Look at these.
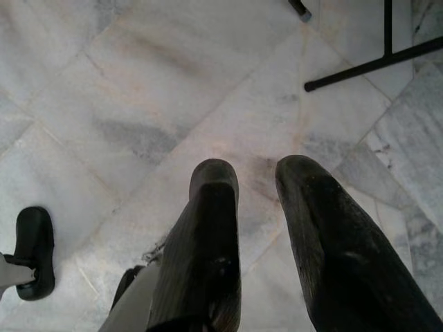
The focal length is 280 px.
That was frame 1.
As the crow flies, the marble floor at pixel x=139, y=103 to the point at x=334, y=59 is 0.51 meters.
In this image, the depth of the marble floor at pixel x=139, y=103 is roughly 0.67 meters.
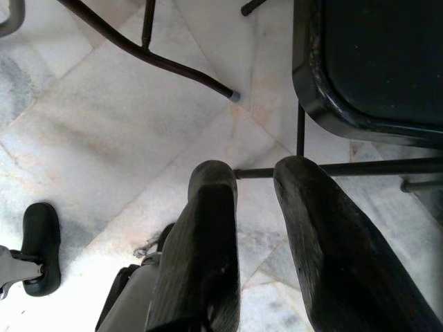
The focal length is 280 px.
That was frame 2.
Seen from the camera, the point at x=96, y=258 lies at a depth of 0.63 meters.
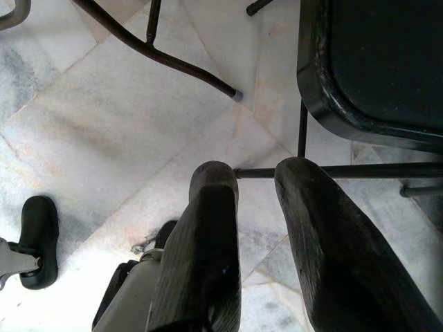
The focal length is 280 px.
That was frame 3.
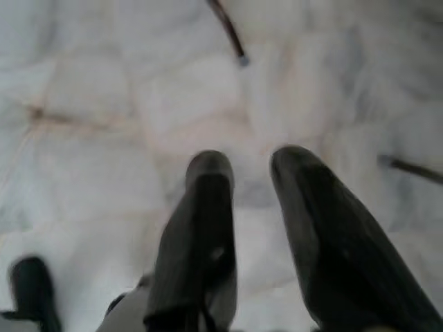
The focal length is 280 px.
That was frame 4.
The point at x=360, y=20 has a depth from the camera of 0.84 meters.
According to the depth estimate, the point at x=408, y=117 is 0.84 meters from the camera.
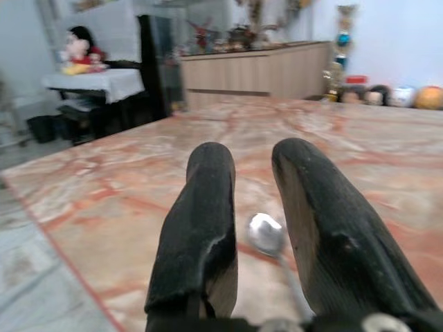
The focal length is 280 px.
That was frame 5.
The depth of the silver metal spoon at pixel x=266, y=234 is 0.31 meters.
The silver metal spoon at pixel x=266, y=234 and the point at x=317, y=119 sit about 0.55 meters from each other.
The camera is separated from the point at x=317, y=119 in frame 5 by 0.78 meters.
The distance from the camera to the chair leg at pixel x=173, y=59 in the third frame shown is 0.55 meters.
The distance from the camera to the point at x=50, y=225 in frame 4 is 0.62 meters.
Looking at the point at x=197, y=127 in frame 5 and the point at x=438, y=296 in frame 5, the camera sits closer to the point at x=438, y=296 in frame 5.
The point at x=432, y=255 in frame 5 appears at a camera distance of 0.29 meters.
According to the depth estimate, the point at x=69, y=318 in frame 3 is 0.62 meters from the camera.
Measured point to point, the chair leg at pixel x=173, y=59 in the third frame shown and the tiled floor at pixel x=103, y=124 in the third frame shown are 0.24 meters apart.
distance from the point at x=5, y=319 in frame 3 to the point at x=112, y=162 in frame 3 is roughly 0.41 meters
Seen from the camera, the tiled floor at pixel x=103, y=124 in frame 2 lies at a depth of 0.66 meters.
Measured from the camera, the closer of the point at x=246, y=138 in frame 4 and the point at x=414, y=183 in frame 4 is the point at x=246, y=138 in frame 4.
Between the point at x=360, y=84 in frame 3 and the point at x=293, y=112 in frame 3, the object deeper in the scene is the point at x=293, y=112 in frame 3.
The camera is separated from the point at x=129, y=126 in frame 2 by 0.66 meters.
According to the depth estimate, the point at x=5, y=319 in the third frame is 0.61 meters from the camera.
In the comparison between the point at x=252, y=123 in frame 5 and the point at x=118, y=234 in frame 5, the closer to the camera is the point at x=118, y=234 in frame 5.
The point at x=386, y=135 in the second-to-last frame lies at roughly 0.83 meters from the camera.
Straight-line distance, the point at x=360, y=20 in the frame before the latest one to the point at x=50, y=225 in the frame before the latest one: 1.01 meters.
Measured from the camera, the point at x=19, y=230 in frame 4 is 0.61 meters away.
